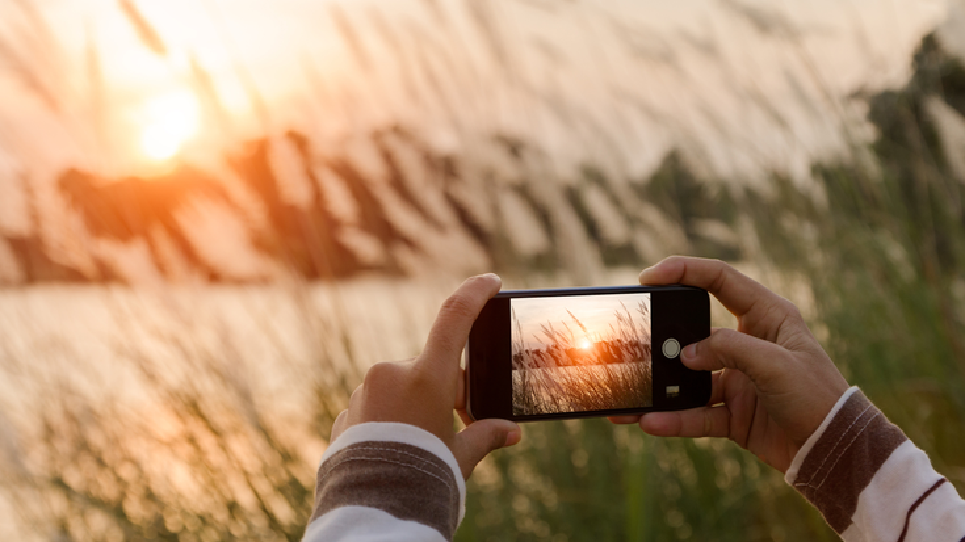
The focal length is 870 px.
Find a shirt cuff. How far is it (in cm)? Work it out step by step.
Position in the image: (815, 437)
Endpoints: (784, 480), (852, 386)
Size in the image = sqrt((852 - 784)^2 + (480 - 386)^2) = 116 px
True size: about 6.1 cm
Depth = focal length * true size / size in the image = 870 * 6.1 / 116 = 45.8 cm
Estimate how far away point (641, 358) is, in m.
0.513
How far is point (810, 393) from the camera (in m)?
0.438
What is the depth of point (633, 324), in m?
0.513
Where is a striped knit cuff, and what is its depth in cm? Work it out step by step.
Position in the image: (844, 458)
Endpoints: (818, 509), (872, 404)
Size in the image = sqrt((872 - 818)^2 + (509 - 404)^2) = 118 px
True size: about 5.9 cm
Depth = focal length * true size / size in the image = 870 * 5.9 / 118 = 43.5 cm
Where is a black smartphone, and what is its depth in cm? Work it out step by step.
Position in the image: (584, 352)
Endpoints: (466, 365), (708, 333)
Size in the image = sqrt((708 - 466)^2 + (365 - 333)^2) = 244 px
True size: about 14.1 cm
Depth = focal length * true size / size in the image = 870 * 14.1 / 244 = 50.3 cm
